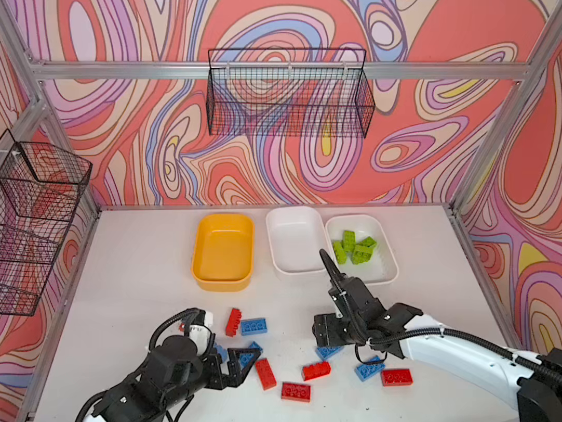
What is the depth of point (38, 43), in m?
0.892
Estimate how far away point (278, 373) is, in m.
0.873
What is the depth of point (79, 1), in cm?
83.6
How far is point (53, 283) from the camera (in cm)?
105.2
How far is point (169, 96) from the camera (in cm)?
100.7
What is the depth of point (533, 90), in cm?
95.2
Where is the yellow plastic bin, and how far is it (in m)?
(223, 259), 1.095 m
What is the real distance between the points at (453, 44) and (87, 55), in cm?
88.5
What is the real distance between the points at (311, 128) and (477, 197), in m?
0.569
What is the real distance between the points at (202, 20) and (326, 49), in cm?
30.3
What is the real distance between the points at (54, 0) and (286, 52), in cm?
52.8
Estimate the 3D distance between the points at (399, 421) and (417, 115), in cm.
79.0
